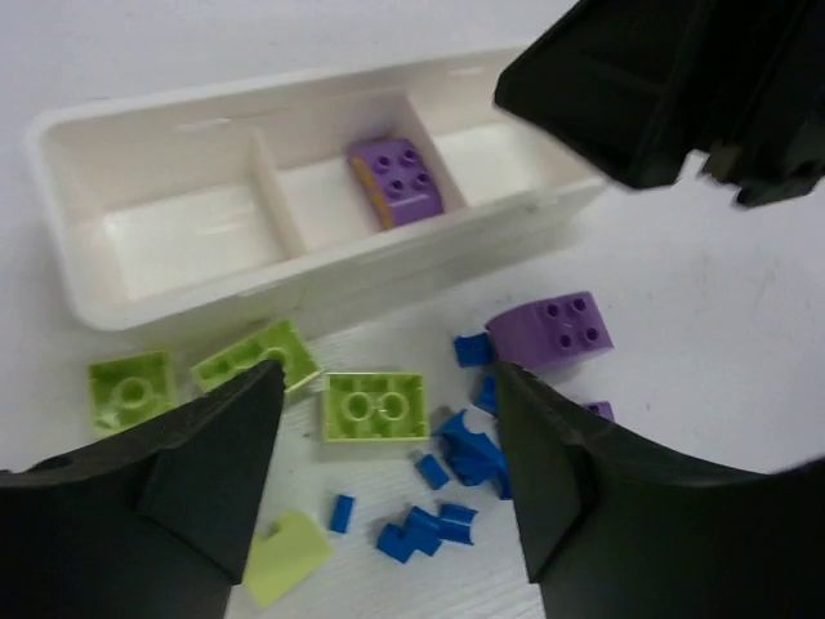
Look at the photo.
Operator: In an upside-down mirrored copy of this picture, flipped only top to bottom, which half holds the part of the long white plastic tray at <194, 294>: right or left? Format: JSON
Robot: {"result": "left"}
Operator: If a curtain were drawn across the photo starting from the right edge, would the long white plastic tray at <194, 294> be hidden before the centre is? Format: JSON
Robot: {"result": "no"}
